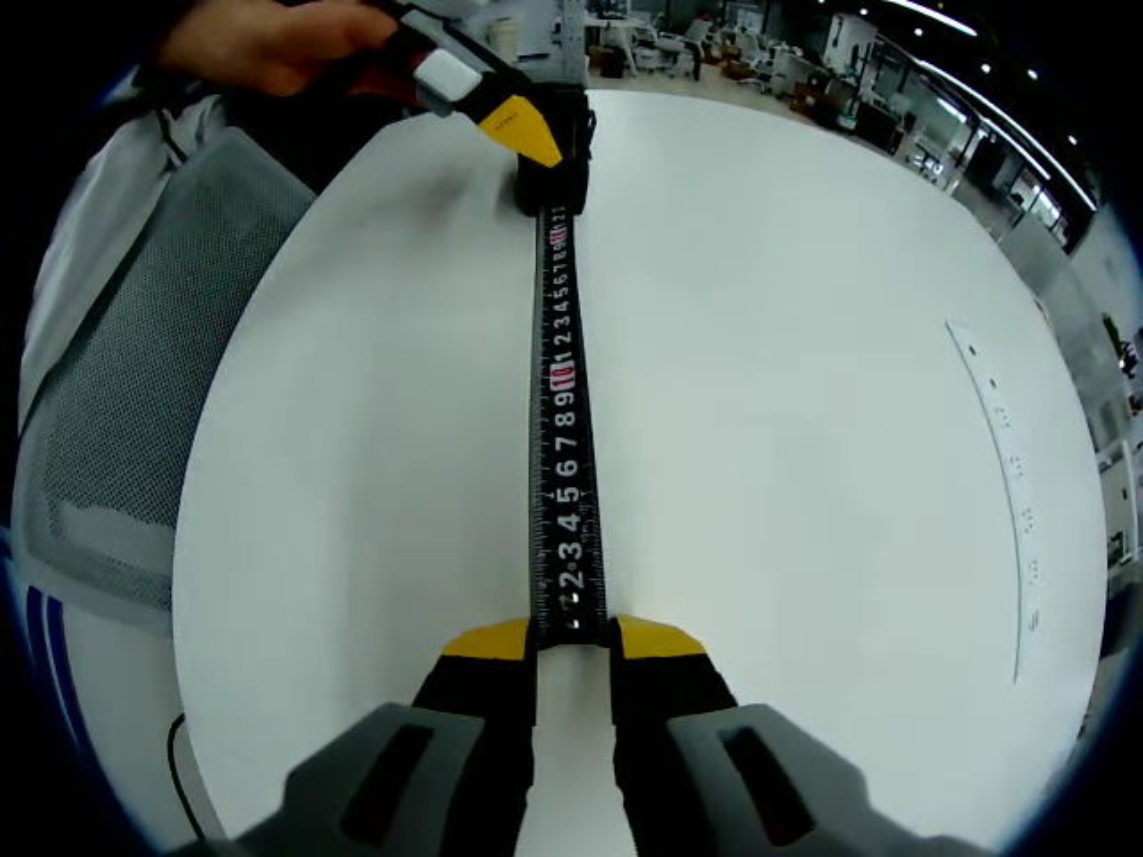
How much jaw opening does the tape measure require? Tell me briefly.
Probably around 2.2 centimeters.
